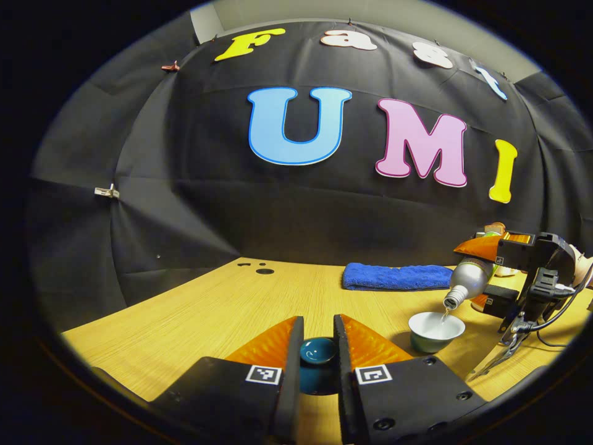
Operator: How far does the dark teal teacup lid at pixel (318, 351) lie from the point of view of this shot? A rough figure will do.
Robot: It's roughly 10 cm from the lens.
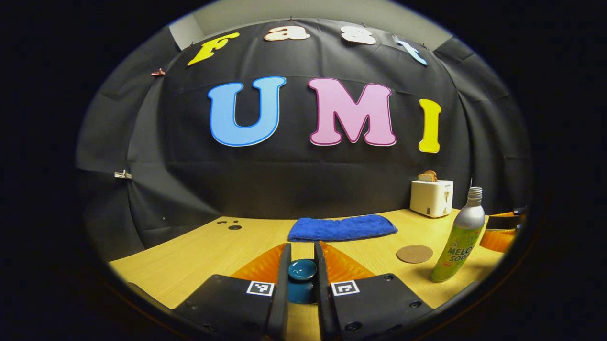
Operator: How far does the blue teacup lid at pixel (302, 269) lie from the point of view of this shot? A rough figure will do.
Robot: It's roughly 10 cm from the lens.
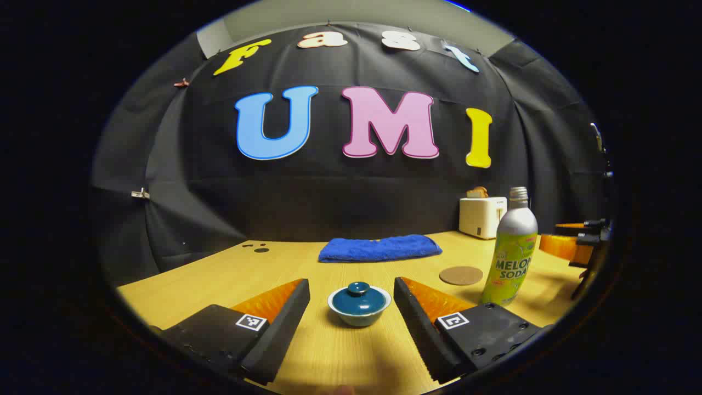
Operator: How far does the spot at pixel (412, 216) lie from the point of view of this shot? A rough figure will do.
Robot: It's roughly 64 cm from the lens.
